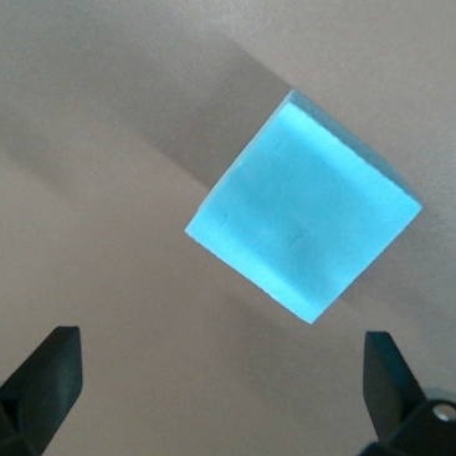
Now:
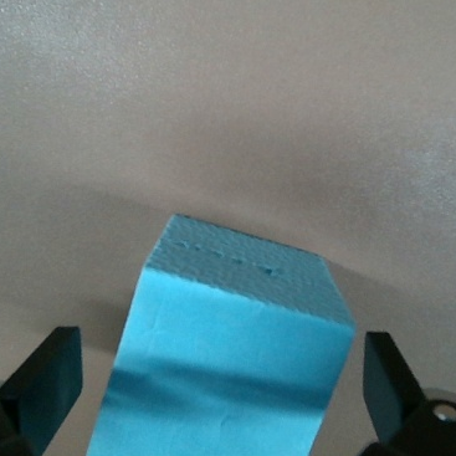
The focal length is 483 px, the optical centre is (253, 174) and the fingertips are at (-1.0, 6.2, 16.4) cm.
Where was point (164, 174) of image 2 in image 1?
[301, 52]
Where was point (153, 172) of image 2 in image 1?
[291, 47]
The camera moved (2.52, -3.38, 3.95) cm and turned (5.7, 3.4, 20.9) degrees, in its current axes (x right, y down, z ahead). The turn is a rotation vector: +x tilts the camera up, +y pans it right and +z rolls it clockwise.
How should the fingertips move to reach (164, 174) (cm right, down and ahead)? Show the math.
Same point in image 1: (301, 52)
Lens distortion: small
Without the rotation = (301, 52) rotated by (-5.7, -3.4, -20.9) degrees = (235, 97)
Disparity in y = 97 - 174 = -77 px
Pixels from centre = 97 - 174 = -77 px
Depth = (focal length * move down - pixels from centre * move ahead) / disparity = (483 * (-3.38) - (-77) * 3.95) / (-77) = (-1632.54 - (-304.15)) / (-77) = -1328.39 / (-77) = 17.3 cm
Right of the camera = (x - centre x) * depth / focal length = (164 - 253) * 17.3 / 483 = -3.2 cm
Down from the camera = (y - centre y) * depth / focal length = (174 - 174) * 17.3 / 483 = 0.0 cm
From the fingertips = (right, down, depth) - fingertips = (-3.2, 0.0, 17.3) - (-1.0, 6.2, 16.4) = (-2.2, -6.2, 0.9) cm
Between the fingers? no
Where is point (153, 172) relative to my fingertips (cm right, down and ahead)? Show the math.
Same point in image 1: (291, 47)
Lens distortion: small
Without the rotation = (291, 47) rotated by (-5.7, -3.4, -20.9) degrees = (224, 96)
Disparity in y = 96 - 172 = -76 px
Pixels from centre = 96 - 174 = -78 px
Depth = (focal length * move down - pixels from centre * move ahead) / disparity = (483 * (-3.38) - (-78) * 3.95) / (-76) = (-1632.54 - (-308.1)) / (-76) = -1324.44 / (-76) = 17.4 cm
Right of the camera = (x - centre x) * depth / focal length = (153 - 253) * 17.4 / 483 = -3.6 cm
Down from the camera = (y - centre y) * depth / focal length = (172 - 174) * 17.4 / 483 = -0.1 cm
From the fingertips = (right, down, depth) - fingertips = (-3.6, -0.1, 17.4) - (-1.0, 6.2, 16.4) = (-2.6, -6.3, 1.0) cm
Between the fingers? no
